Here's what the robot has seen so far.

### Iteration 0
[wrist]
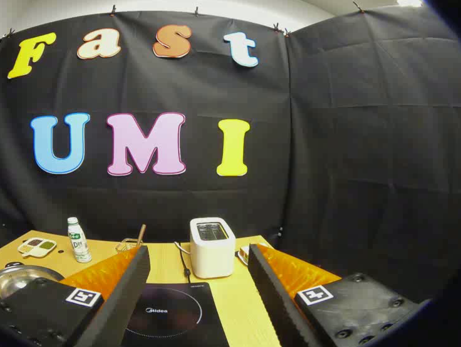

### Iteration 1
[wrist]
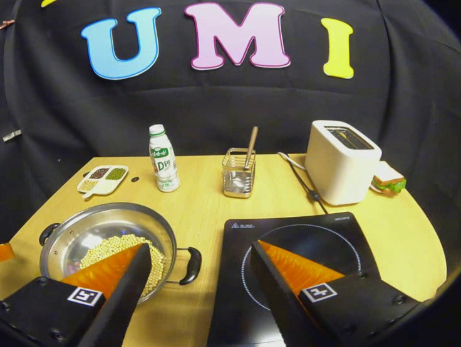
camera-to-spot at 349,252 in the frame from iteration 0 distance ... 780 millimetres
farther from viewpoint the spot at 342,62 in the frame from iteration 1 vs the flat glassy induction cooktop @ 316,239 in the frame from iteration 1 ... the spot at 342,62 in the frame from iteration 1
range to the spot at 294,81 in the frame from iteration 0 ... 1068 millimetres
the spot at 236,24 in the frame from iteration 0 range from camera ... 969 millimetres
